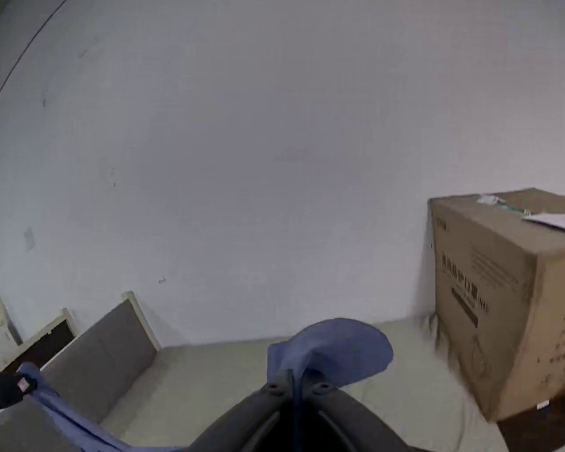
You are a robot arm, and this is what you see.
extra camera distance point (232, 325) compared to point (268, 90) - 26.1 centimeters
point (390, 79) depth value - 78.4 centimeters
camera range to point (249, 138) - 94.0 centimeters
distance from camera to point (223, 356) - 105.1 centimeters
